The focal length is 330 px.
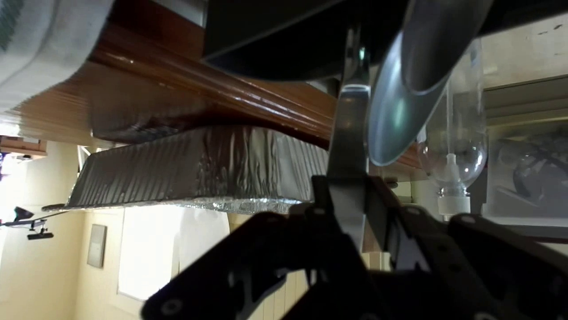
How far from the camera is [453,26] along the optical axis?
0.099 m

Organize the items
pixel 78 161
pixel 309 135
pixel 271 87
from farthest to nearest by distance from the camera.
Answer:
pixel 78 161, pixel 309 135, pixel 271 87

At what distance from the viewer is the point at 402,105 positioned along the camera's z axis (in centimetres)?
11.4

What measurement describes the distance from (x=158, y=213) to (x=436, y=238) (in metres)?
3.018

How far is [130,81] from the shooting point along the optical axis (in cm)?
18.0

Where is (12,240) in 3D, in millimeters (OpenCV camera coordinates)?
(-2604, 767, 3148)

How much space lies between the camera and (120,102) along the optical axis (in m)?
0.213

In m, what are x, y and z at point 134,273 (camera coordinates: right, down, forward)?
(-1.366, 1.037, 2.984)

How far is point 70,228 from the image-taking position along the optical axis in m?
3.537

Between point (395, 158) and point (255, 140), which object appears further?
point (255, 140)

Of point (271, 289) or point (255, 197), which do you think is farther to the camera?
point (255, 197)

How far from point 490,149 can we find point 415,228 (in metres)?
1.055

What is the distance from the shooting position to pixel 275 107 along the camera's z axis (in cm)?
24.7

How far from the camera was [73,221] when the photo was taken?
3.560 metres

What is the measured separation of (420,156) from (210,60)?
11.39 inches

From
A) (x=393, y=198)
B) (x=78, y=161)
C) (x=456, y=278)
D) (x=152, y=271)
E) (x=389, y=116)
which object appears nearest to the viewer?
(x=456, y=278)

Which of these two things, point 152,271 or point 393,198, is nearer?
point 393,198

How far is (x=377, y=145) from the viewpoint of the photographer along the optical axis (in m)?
0.119

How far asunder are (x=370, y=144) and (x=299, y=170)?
0.456 feet

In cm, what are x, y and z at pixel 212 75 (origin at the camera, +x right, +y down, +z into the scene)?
(-4.3, -5.0, 19.6)

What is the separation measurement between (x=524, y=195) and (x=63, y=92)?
1153 mm

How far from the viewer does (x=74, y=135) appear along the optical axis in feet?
1.028

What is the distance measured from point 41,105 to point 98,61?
0.322 feet
